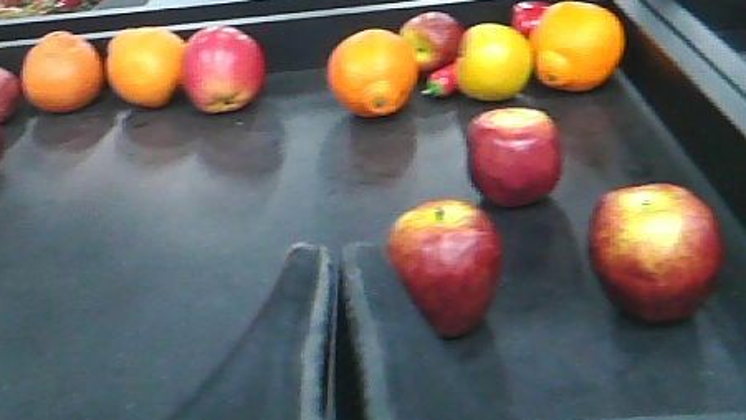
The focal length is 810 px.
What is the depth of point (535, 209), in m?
0.657
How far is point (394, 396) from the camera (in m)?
0.077
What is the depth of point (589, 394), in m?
0.466
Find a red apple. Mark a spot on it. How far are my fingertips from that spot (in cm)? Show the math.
Where the fingertips would meet: pixel (343, 306), depth ≈ 12.0 cm
Red apple: pixel (445, 247), depth ≈ 49.1 cm
Forward = object depth - fingertip depth = 49.1 - 12.0 = 37.1 cm
Right of the fingertips ≈ 6.2 cm
Down from the fingertips ≈ 5.7 cm
Total distance = sqrt(forward^2 + right^2 + down^2) = sqrt(37.1^2 + 6.2^2 + 5.7^2) = 38.0 cm
